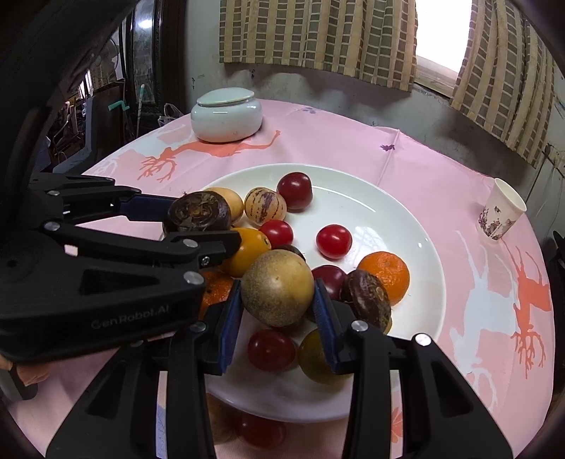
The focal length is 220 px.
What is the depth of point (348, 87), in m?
0.751
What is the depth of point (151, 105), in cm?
107.1
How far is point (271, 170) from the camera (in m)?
0.250
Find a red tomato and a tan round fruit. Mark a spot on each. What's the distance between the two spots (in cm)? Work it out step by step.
Red tomato: at (334, 241), depth ≈ 18.3 cm
Tan round fruit: at (277, 286), depth ≈ 10.0 cm
Gap across the image ≈ 5.1 cm
Depth gap = 18.3 - 10.0 = 8.3 cm
Straight-line distance = sqrt(gap across the image^2 + depth gap^2) = sqrt(5.1^2 + 8.3^2) = 9.7 cm
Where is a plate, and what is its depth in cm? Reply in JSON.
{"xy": [379, 224], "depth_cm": 21.9}
